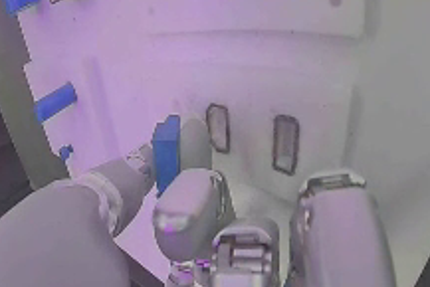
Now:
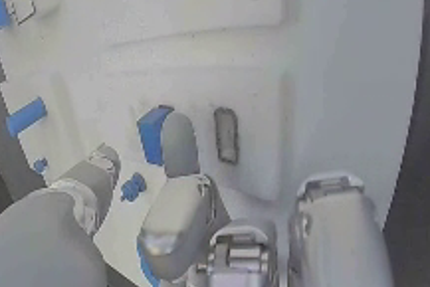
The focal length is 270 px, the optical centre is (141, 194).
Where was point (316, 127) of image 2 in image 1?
[380, 148]
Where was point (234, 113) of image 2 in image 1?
[297, 122]
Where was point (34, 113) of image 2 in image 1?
[62, 99]
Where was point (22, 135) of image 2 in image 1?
[48, 122]
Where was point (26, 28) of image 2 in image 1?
[59, 8]
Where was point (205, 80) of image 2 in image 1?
[267, 83]
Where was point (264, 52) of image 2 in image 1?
[335, 63]
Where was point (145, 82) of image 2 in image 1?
[196, 77]
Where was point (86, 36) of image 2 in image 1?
[129, 21]
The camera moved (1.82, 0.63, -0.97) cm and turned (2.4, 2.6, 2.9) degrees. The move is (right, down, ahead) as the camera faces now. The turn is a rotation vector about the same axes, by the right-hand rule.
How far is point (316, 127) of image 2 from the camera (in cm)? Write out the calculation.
Same point in image 1: (380, 148)
Lens distortion: too large to triangulate
Estimated depth ≈ 9.7 cm
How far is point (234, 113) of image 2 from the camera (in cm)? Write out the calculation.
Same point in image 1: (297, 122)
Lens distortion: too large to triangulate
Estimated depth ≈ 11.7 cm
